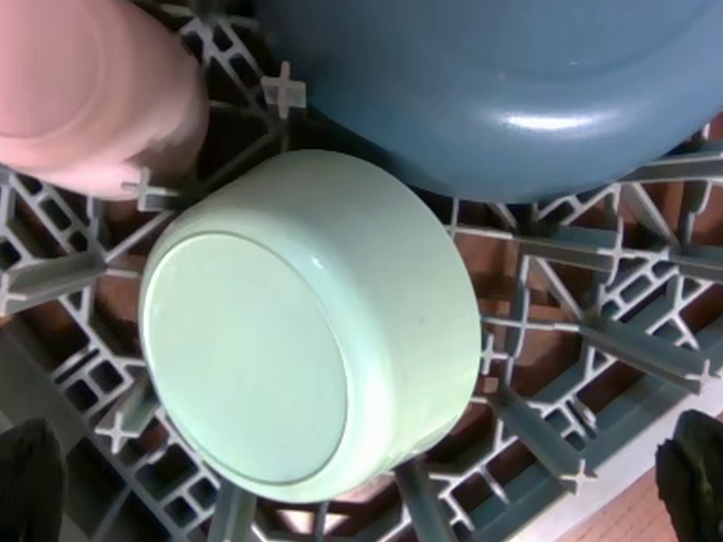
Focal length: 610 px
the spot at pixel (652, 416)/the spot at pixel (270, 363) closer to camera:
the spot at pixel (270, 363)
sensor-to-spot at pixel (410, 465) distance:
27.0 cm
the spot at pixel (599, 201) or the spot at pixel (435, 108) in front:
the spot at pixel (435, 108)
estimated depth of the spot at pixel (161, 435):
28.2 cm
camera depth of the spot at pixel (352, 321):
16.6 cm
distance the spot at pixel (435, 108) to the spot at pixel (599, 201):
12.8 cm
